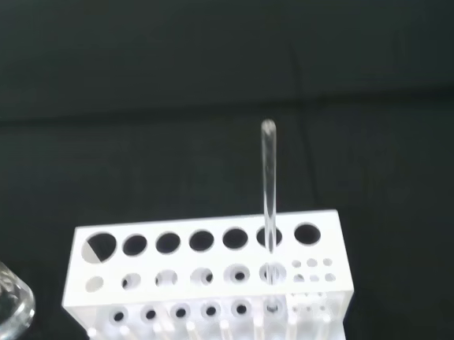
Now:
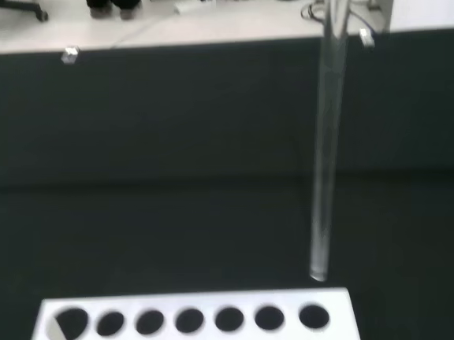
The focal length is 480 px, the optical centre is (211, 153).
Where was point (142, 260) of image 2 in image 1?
[157, 184]
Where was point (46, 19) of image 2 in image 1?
out of view
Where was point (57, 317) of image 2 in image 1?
[89, 241]
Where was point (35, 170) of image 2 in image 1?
[51, 102]
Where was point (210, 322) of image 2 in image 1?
[218, 241]
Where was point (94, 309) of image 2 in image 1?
[120, 234]
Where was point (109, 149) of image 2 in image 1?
[118, 80]
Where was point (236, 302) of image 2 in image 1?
[240, 224]
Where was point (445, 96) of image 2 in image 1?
[444, 11]
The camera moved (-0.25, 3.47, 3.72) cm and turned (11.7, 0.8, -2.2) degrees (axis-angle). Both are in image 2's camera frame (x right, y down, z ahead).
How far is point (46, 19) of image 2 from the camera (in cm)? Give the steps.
Match in image 1: out of view, so can't triangulate
Depth ~ 263.5 cm
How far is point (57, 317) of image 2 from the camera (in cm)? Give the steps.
Match in image 1: (89, 241)
Lens distortion: small
Corrected for the turn = (89, 241) rotated by (-11.7, -0.8, 2.2) degrees = (69, 343)
Shift in y = 343 - 317 = 26 px
Pixels from centre = 343 - 153 = 190 px
Depth = (focal length * move down - pixels from centre * move ahead) / shift = (480 * 3.47 - 190 * 3.72) / 26 = (1665.6 - 706.8) / 26 = 958.8 / 26 = 36.9 cm
